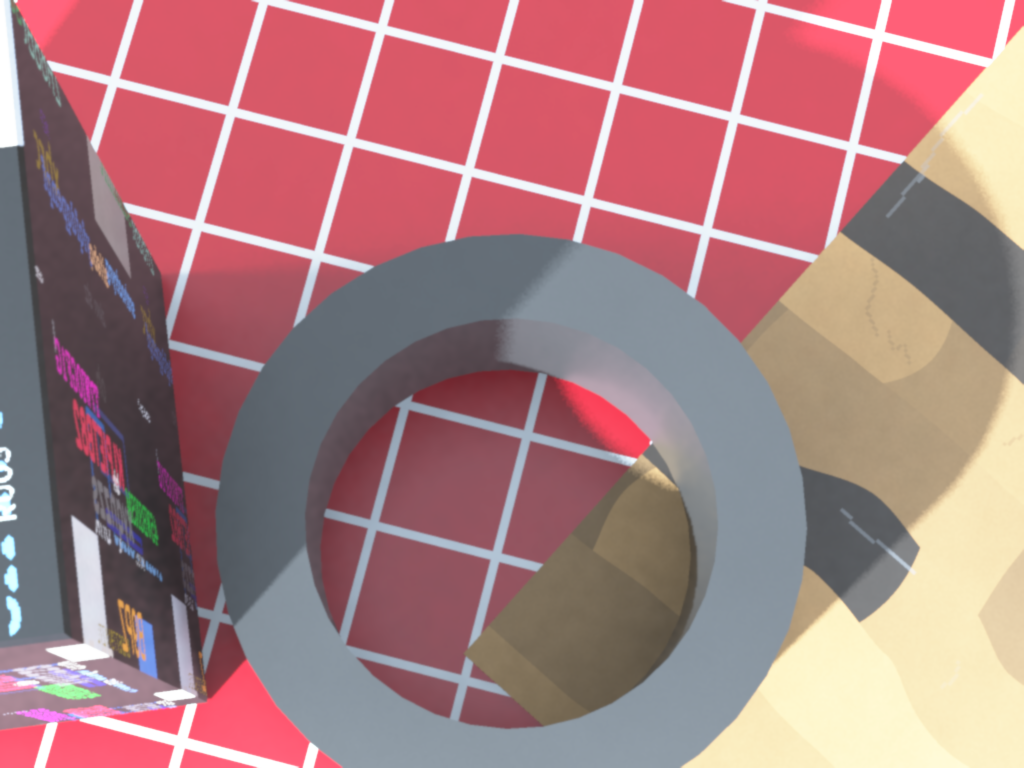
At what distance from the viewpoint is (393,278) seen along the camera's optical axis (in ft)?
1.352

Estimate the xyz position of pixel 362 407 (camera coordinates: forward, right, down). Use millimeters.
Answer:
(429, -29, 5)

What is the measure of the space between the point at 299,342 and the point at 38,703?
8.1 cm

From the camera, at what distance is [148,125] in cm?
46.7

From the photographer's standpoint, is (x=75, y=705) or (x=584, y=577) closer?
(x=75, y=705)

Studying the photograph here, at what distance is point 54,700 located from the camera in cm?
38.4

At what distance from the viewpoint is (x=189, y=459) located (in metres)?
0.454

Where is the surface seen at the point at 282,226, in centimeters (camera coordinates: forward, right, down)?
(46.4, -4.8, -3.3)

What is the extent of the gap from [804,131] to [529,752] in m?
0.154

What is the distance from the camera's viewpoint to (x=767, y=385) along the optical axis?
410 millimetres

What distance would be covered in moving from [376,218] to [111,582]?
0.154m

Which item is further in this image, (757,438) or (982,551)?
(982,551)

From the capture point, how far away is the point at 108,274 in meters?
0.372

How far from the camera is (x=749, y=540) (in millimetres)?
404

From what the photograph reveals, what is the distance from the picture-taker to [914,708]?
0.447 m

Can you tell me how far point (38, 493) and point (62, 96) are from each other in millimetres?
81

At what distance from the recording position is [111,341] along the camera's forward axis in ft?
1.196

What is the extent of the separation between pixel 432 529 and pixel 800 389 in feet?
0.270

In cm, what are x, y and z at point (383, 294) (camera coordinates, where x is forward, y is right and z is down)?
(41.2, -2.4, -1.7)

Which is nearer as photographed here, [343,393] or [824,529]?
[343,393]

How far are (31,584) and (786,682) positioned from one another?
20.3 cm
